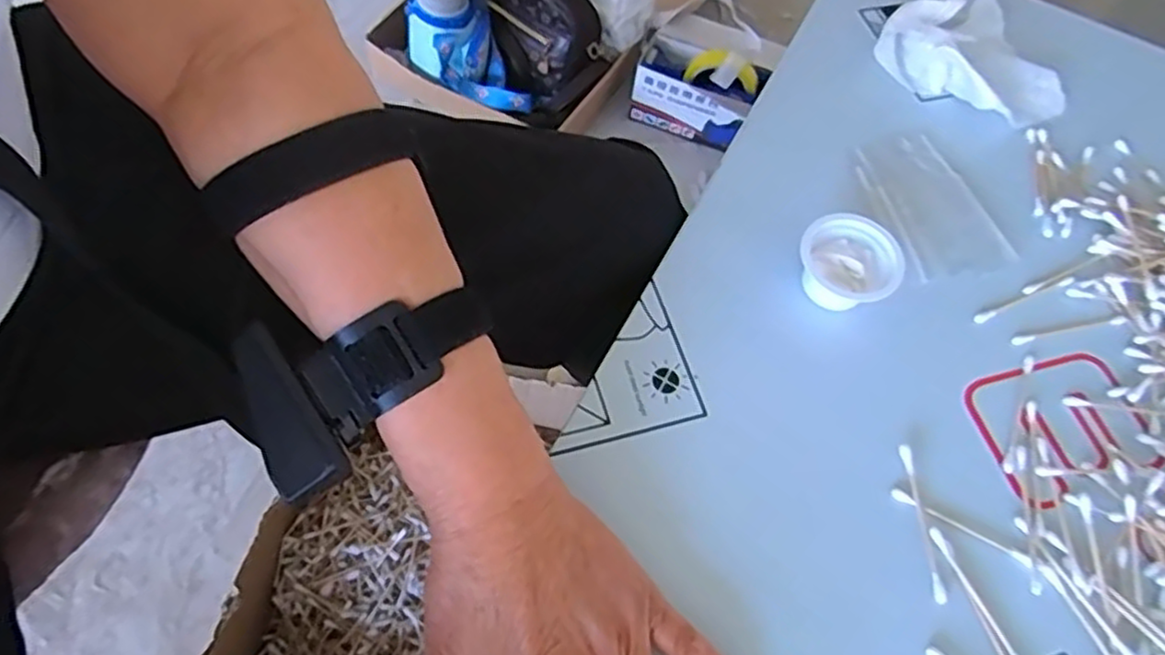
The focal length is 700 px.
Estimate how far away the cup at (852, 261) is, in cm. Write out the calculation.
Edges: (800, 261), (905, 261)
Actual size ≈ 5.8 cm
Size in pixels = 905 - 800 = 105 px
Depth = focal length * actual size / size in pixels = 700 * 5.8 / 105 = 38.7 cm
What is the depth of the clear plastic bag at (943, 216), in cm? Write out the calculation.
Edges: (885, 137), (977, 271)
Actual size ≈ 10.0 cm
Size in pixels = sqrt((977 - 885)^2 + (271 - 137)^2) = 163 px
Depth = focal length * actual size / size in pixels = 700 * 10.0 / 163 = 42.9 cm
